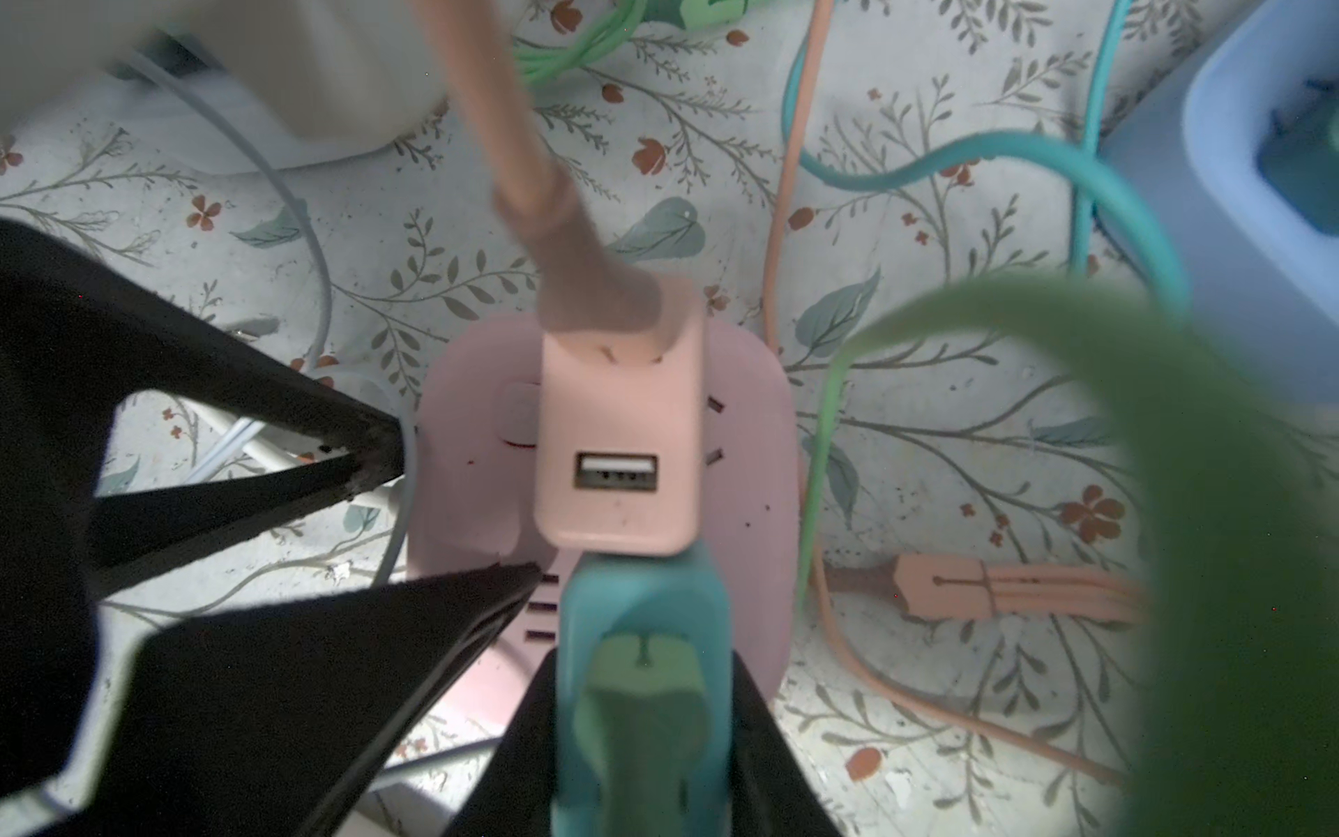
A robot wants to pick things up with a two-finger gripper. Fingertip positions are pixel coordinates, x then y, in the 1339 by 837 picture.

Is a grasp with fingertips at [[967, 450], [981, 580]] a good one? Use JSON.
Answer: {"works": false, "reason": "finger_hits_object"}

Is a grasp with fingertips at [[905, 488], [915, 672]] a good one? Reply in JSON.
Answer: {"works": true}

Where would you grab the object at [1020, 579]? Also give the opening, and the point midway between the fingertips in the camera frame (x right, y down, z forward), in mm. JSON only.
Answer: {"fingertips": [[993, 515], [1002, 648]], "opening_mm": 34, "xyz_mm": [100, 46, 133]}

